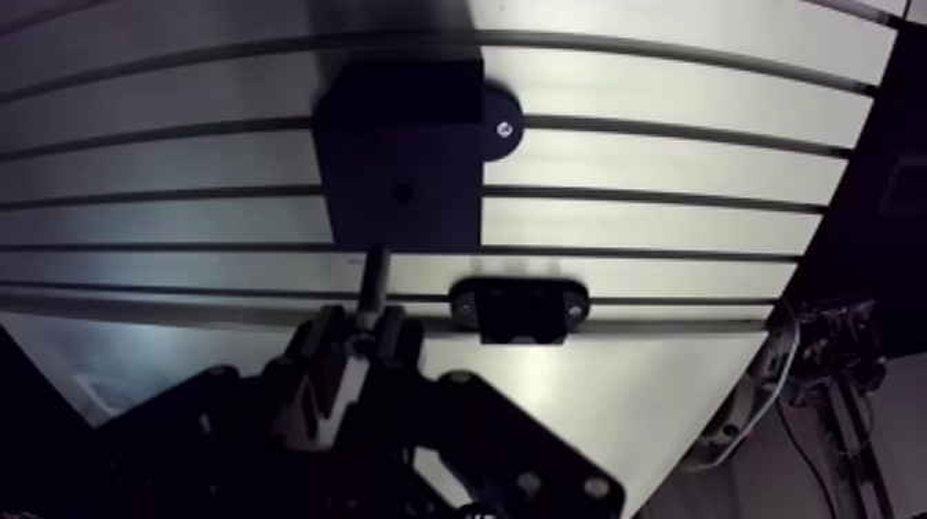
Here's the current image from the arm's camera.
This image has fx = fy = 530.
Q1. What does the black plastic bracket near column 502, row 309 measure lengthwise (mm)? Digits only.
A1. 102

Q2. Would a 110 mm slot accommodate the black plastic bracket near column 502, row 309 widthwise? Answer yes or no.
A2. Yes

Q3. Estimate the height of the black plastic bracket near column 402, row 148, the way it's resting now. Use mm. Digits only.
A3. 71

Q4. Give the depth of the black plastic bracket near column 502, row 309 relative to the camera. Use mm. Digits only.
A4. 380

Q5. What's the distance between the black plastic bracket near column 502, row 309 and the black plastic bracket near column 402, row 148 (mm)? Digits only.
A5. 185

